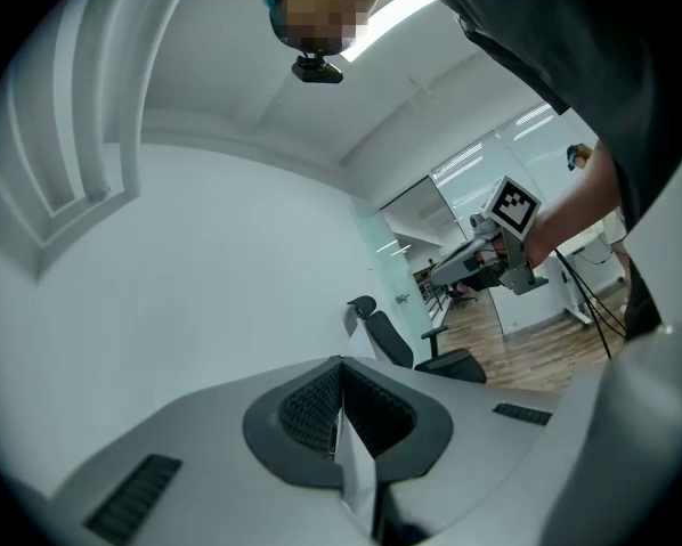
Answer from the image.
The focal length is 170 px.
**Point (188,323) is how far from the camera?
[a] 0.93 metres
[b] 0.59 metres
[c] 0.24 metres
[d] 0.38 metres**
b

**Which is farther out, point (306,127) or point (471,156)?
[a] point (471,156)
[b] point (306,127)**
b

**Out of point (238,351) and point (260,296), which is closer in?
[a] point (238,351)
[b] point (260,296)**
a

